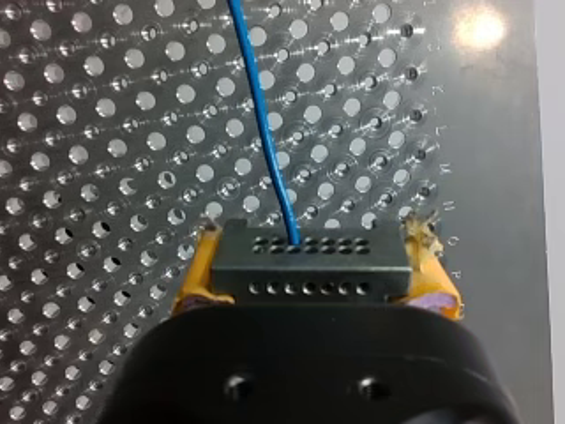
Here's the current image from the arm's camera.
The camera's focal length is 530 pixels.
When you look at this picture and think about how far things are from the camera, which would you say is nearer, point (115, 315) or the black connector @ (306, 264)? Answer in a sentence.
For point (115, 315) versus the black connector @ (306, 264), closer to the camera is the black connector @ (306, 264).
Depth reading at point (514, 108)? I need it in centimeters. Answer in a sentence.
Point (514, 108) sits 28.9 cm from the camera.
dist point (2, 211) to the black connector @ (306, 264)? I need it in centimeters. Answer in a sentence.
From point (2, 211) to the black connector @ (306, 264) it is 23.7 cm.
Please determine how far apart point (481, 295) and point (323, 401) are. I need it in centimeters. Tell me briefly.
Straight-line distance, point (481, 295) to point (323, 401): 27.5 cm.
